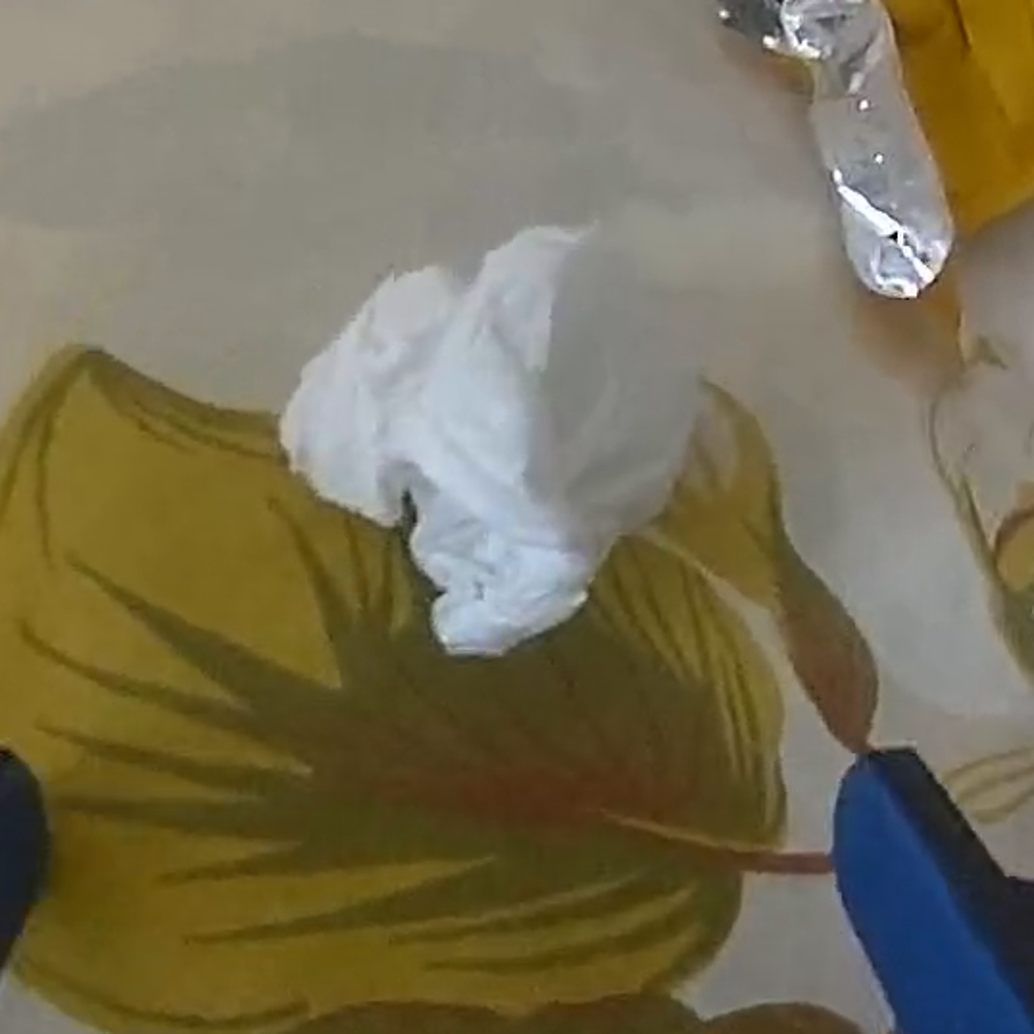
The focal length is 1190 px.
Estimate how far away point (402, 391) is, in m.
0.12
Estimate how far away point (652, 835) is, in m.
0.13
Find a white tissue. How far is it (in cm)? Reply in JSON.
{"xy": [523, 404], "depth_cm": 12.0}
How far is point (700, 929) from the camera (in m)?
0.12
